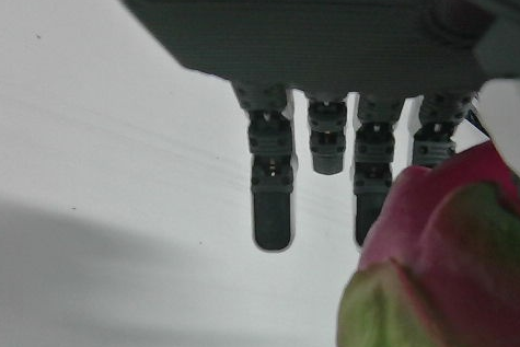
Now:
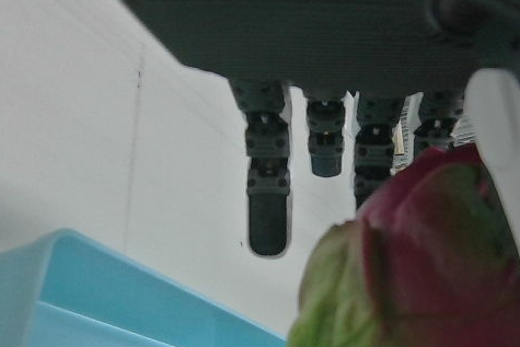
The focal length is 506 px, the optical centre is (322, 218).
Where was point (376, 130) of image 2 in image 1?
moved
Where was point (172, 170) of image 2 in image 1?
hidden
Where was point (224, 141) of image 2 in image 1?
hidden
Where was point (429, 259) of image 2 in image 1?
moved
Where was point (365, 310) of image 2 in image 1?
moved
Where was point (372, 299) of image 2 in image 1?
moved
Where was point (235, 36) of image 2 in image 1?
on the gripper
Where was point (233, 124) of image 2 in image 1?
hidden
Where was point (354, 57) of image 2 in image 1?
on the gripper
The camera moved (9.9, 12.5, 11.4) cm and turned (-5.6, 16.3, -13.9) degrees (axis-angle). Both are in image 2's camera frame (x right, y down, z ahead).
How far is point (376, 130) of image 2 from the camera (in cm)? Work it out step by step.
Match in image 1: it moved, so can't triangulate
Depth ≈ 19.4 cm
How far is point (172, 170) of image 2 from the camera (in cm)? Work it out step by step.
Match in image 1: hidden, so can't triangulate
Depth ≈ 54.5 cm
